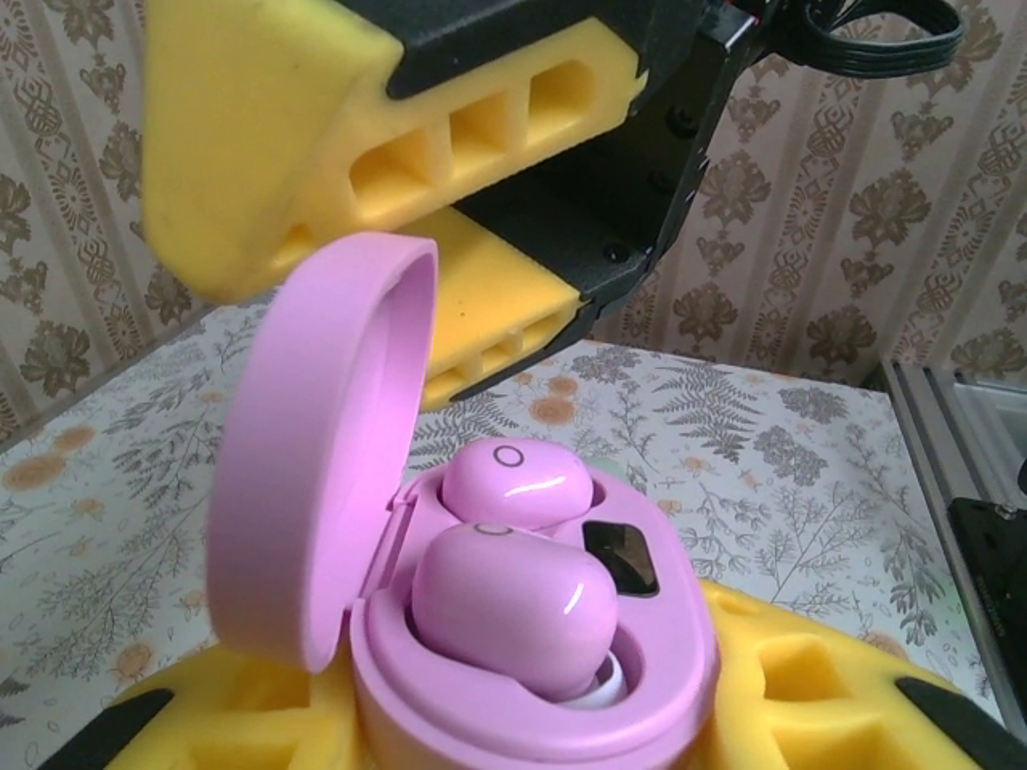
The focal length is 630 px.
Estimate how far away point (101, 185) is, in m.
0.57
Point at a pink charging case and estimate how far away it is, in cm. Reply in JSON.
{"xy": [273, 570], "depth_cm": 4.8}
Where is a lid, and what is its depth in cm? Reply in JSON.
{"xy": [318, 425], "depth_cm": 4.5}
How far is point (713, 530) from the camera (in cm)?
45.1
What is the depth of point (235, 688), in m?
0.06
